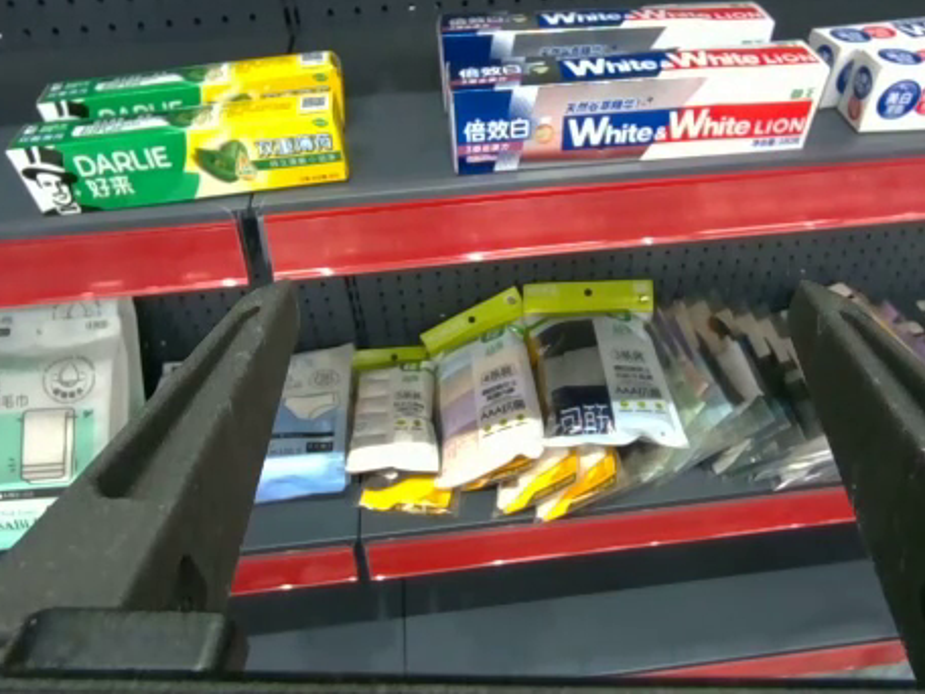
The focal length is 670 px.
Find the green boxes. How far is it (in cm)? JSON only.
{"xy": [189, 147], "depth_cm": 38.7}
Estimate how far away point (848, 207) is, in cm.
42.7
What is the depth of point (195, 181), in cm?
40.1
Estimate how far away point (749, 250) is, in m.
0.835
